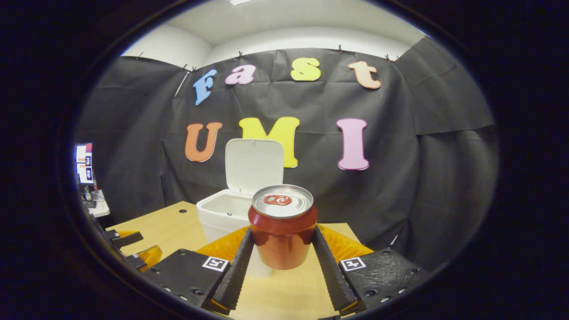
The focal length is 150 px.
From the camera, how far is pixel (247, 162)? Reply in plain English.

From the lens, pixel (247, 162) is about 444 millimeters away.

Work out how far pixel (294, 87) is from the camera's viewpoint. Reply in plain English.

Pixel (294, 87) appears at a camera distance of 755 millimeters.

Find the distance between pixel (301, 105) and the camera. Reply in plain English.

The camera sees pixel (301, 105) at a depth of 750 millimeters.

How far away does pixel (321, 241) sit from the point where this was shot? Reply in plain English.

From where the picture was taken, pixel (321, 241) is about 100 millimeters away.

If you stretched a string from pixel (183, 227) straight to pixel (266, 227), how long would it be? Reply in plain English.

The direct distance between pixel (183, 227) and pixel (266, 227) works out to 740 millimeters.

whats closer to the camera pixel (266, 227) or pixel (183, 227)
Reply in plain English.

From the camera's viewpoint, the closer of pixel (266, 227) and pixel (183, 227) is pixel (266, 227).

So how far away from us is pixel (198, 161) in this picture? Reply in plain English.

The z-distance from the camera to pixel (198, 161) is 824 millimeters.

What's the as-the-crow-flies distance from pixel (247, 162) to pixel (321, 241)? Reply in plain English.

The direct distance between pixel (247, 162) and pixel (321, 241) works out to 385 millimeters.

